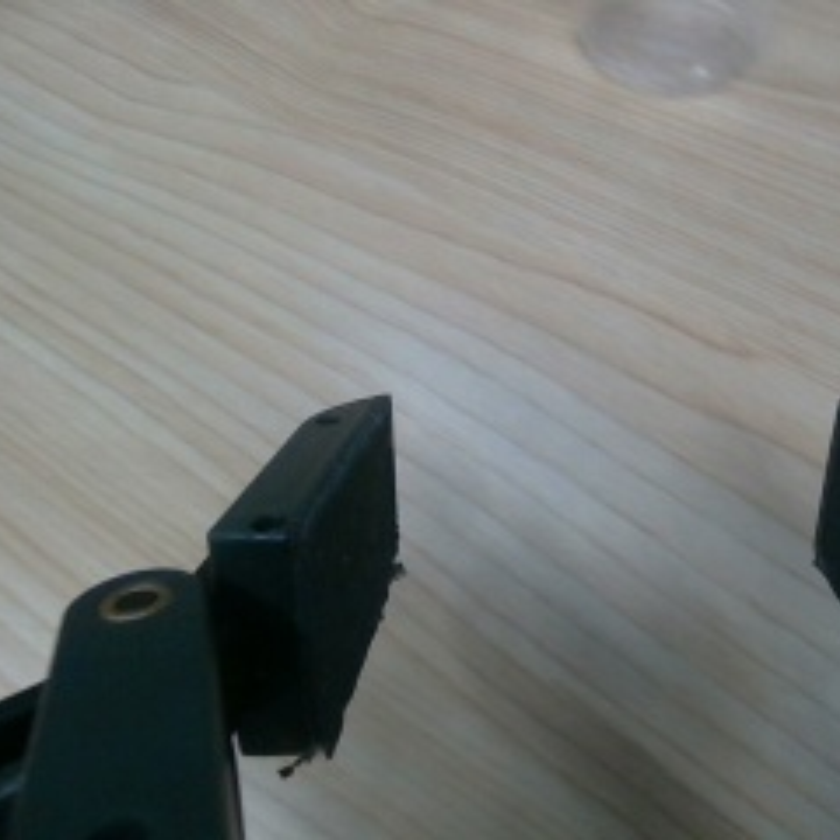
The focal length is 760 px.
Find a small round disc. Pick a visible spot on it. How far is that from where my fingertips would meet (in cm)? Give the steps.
Where the fingertips would meet: pixel (593, 477), depth ≈ 11.2 cm
Small round disc: pixel (670, 40), depth ≈ 20.1 cm
Ahead = object depth - fingertip depth = 20.1 - 11.2 = 8.9 cm
Right of the fingertips ≈ 2.8 cm
Down from the fingertips ≈ -11.0 cm
Total distance = √(ahead² + right² + down²) = √(8.9² + 2.8² + (-11.0)²) = 14.4 cm
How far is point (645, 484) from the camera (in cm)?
13.5
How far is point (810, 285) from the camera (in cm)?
15.9
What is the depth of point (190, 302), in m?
0.16
